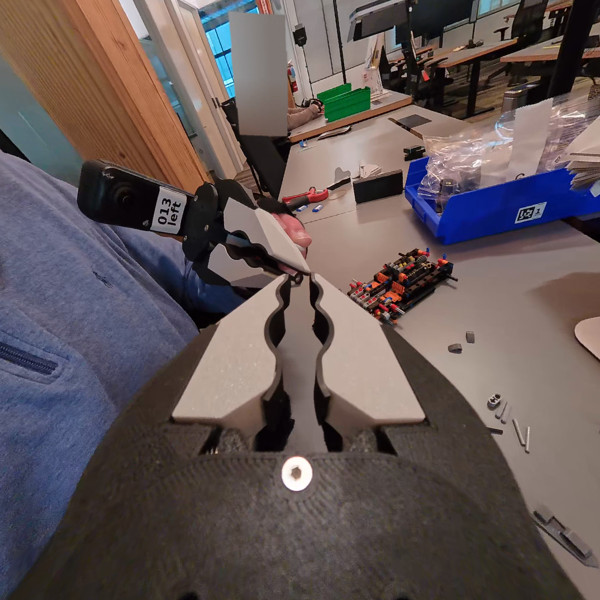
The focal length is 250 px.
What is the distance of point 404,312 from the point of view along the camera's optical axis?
0.370 m

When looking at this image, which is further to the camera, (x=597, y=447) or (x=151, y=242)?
(x=151, y=242)

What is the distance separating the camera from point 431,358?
0.331 m

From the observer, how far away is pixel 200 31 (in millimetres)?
4446

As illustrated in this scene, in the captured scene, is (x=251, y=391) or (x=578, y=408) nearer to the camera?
(x=251, y=391)

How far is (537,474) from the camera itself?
225mm

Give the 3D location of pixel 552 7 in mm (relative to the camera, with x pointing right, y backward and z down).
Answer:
(3761, -3747, -4356)

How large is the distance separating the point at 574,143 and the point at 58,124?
0.843 metres

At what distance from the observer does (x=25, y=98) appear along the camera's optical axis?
8.108ft

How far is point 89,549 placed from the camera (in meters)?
0.040

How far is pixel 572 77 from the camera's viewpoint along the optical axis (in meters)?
0.687

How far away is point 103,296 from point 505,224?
62.8 centimetres

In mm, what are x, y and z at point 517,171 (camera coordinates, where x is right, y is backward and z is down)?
(339, -393, -200)

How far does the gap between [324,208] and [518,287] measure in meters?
0.541

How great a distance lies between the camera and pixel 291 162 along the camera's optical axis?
4.340 feet

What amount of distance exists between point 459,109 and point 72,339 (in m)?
5.112

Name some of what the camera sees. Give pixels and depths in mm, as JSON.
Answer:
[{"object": "table", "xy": [487, 373], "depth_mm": 298}]

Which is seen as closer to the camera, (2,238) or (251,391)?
(251,391)
